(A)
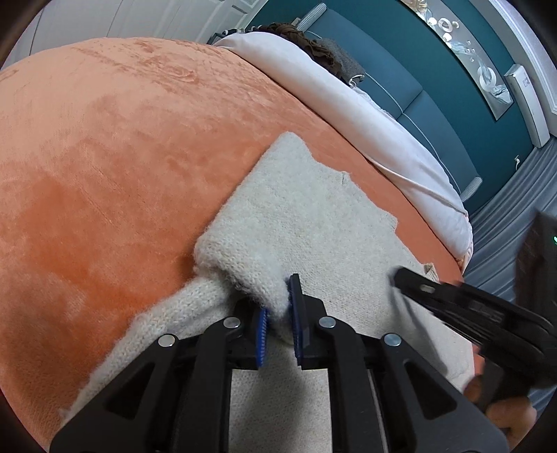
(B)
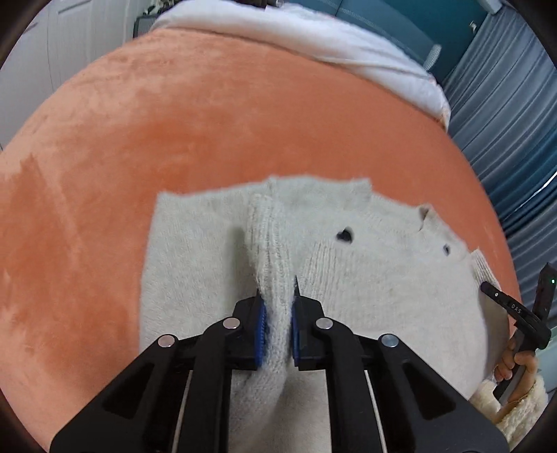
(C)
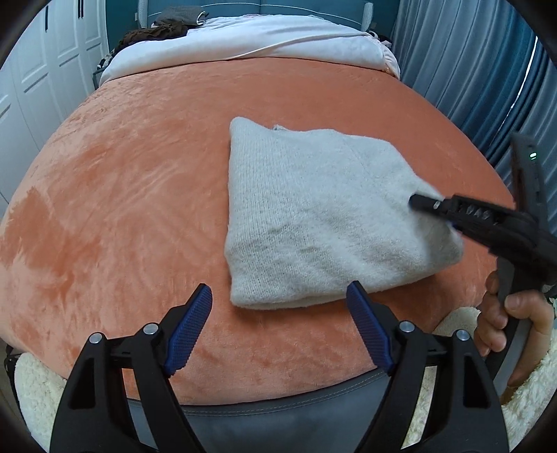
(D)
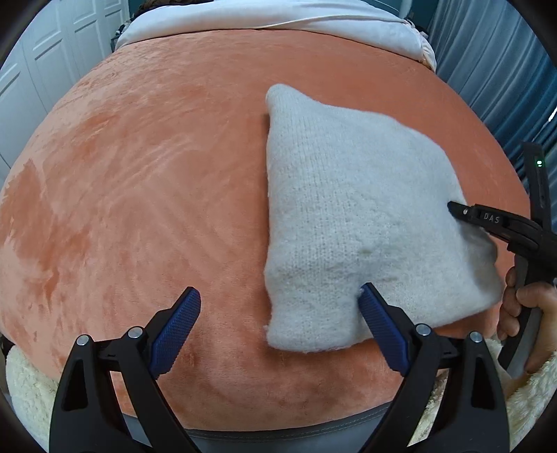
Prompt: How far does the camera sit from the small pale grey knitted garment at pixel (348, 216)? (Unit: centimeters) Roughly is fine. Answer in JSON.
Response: {"result_cm": 13}

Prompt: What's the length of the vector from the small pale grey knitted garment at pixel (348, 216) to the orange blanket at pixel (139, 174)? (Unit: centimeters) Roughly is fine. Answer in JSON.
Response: {"result_cm": 22}

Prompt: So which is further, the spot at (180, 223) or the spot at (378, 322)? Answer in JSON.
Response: {"result": "spot at (180, 223)"}

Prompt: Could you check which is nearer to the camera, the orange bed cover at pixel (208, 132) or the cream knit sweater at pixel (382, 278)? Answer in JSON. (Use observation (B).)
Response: {"result": "cream knit sweater"}

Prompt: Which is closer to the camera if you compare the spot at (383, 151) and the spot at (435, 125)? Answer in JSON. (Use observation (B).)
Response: {"result": "spot at (383, 151)"}

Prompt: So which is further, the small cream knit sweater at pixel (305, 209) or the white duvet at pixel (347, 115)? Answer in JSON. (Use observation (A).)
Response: {"result": "white duvet"}

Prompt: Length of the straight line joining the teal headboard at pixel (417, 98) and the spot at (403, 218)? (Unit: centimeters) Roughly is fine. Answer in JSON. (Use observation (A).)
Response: {"result_cm": 133}

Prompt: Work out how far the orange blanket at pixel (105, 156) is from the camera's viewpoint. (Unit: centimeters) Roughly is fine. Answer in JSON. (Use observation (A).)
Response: {"result_cm": 9}

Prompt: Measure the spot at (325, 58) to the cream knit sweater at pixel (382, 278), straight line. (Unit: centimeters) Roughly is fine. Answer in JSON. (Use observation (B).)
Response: {"result_cm": 85}

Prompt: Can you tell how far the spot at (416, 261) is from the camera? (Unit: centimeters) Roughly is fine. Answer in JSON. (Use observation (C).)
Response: {"result_cm": 18}

